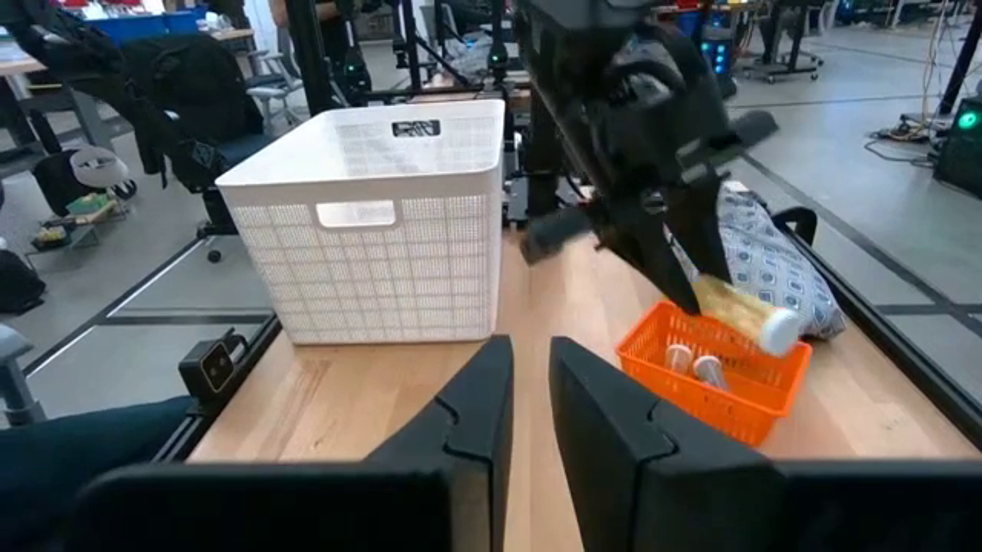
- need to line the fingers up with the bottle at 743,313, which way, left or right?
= right
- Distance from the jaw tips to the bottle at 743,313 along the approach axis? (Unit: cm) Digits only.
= 17.6
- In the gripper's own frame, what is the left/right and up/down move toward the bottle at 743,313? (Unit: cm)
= 14.3 to the right; 7.2 down
